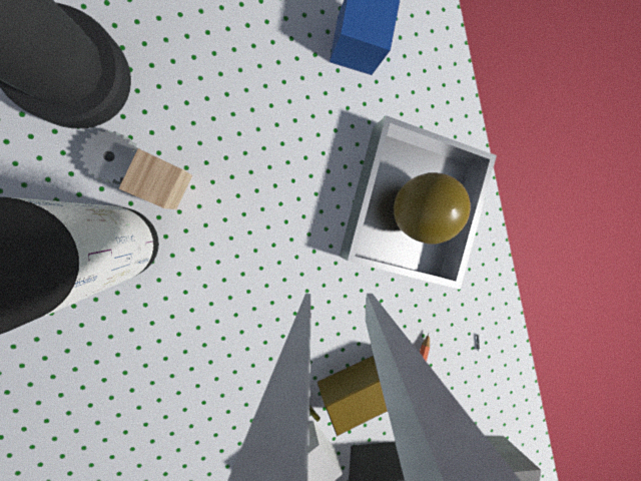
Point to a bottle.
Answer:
(66, 254)

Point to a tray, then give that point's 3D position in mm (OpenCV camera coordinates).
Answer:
(394, 171), at (76, -71, 300)

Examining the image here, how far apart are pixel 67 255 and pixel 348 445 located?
0.316 metres

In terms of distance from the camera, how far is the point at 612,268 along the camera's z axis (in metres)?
1.381

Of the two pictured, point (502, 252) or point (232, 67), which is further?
point (502, 252)

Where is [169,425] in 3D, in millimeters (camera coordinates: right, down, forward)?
(-145, 177, 279)

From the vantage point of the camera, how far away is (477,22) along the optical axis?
1.162m

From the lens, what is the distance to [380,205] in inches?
11.81

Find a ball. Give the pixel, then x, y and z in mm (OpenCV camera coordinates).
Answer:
(432, 207), at (93, -27, 243)

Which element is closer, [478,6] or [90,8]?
[90,8]

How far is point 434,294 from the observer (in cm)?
32.2

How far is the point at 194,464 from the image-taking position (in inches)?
11.28

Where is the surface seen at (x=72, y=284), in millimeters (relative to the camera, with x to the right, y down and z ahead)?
(-127, 22, 150)

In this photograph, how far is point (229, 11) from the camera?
0.263 metres

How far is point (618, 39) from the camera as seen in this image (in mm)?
1294

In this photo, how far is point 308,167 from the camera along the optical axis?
0.940 feet

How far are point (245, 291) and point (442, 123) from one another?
0.877 ft

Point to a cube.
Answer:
(364, 34)

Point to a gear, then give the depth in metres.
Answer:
(104,153), 0.242 metres

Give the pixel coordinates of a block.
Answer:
[353, 396]

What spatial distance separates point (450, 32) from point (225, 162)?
0.879 feet

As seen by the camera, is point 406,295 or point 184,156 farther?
point 406,295

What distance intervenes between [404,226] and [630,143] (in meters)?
1.789
